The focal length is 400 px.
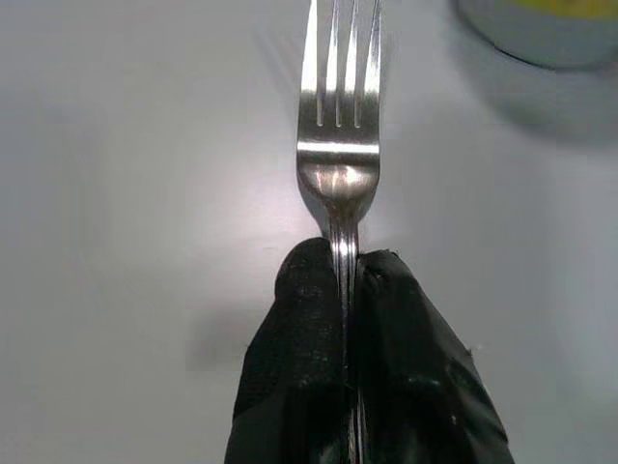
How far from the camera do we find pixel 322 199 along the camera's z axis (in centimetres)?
10.9

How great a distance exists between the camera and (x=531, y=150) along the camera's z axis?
12.4cm

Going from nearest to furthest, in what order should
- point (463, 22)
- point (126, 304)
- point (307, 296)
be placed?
point (307, 296)
point (126, 304)
point (463, 22)

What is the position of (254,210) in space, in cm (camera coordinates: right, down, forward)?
(-1.7, -0.7, 11.1)

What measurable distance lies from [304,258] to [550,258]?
76mm

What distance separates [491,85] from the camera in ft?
0.425

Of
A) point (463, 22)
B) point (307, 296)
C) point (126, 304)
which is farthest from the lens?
point (463, 22)

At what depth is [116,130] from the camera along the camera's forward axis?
0.118 m

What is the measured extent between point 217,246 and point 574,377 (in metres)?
0.102

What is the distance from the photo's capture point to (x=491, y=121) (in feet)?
0.412

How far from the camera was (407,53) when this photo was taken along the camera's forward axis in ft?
0.414

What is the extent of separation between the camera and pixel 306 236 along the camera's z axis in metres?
0.109

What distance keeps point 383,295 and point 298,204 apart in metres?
0.045

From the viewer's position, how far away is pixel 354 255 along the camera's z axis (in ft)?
0.329

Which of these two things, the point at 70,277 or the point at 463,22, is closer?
the point at 70,277

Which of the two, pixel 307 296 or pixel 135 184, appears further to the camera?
pixel 135 184

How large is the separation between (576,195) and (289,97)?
0.094 metres

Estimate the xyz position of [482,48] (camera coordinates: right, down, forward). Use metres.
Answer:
(0.058, -0.064, 0.134)

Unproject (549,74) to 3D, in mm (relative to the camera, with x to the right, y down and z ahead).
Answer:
(81, -55, 133)

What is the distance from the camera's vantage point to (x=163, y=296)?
0.106m

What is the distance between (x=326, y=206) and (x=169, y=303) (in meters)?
0.050
